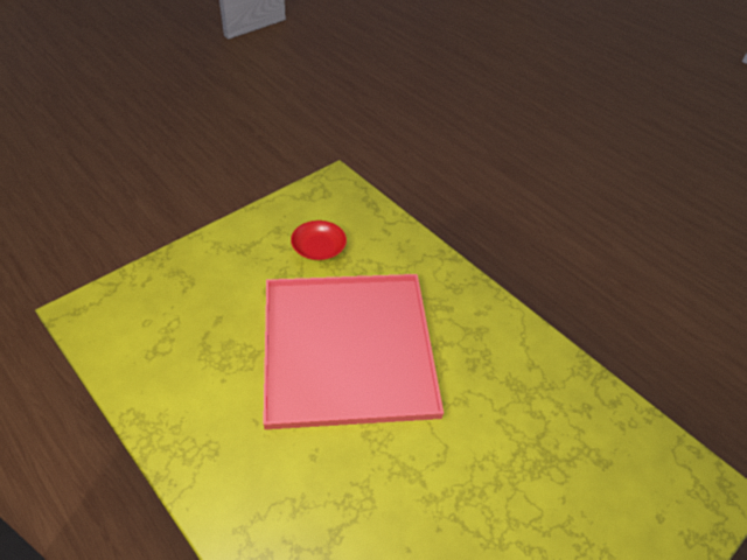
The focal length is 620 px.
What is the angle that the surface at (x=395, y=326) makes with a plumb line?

about 90 deg

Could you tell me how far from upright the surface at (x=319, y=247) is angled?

about 90 deg

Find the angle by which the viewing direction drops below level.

about 49 deg

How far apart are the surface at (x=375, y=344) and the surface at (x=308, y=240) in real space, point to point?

about 0.222 m

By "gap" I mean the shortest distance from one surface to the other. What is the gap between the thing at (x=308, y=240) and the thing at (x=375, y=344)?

about 0.033 m

